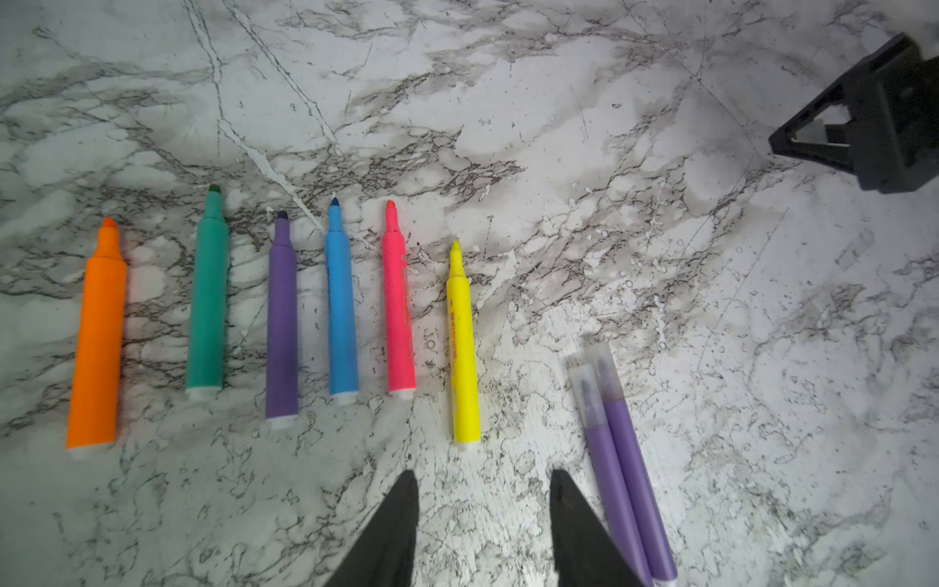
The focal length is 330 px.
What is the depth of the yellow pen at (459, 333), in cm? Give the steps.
True size ≈ 11.7 cm
Edges: (453, 243), (468, 444)
Size in the image = √((468 − 453)² + (444 − 243)²) = 202 px
Distance from the camera = focal length × true size / size in the image = 330 × 11.7 / 202 = 19.1 cm
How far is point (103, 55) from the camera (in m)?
0.23
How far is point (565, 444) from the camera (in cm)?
20.5
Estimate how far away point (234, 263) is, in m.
0.20
